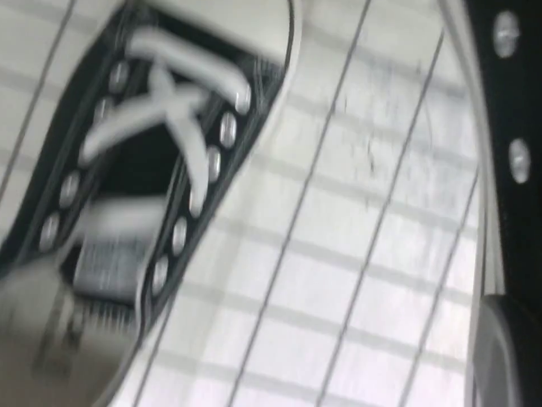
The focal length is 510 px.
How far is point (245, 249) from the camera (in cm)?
28.1
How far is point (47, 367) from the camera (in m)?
0.243
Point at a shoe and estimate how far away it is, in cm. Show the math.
Location: (170, 103)
Opposite edges: (36, 165), (200, 239)
Size in pixels = sqrt((200 - 36)^2 + (239 - 165)^2) = 180 px
Actual size: about 7.5 cm
Depth = focal length * actual size / size in pixels = 510 * 7.5 / 180 = 21.2 cm
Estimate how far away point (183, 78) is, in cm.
21.2
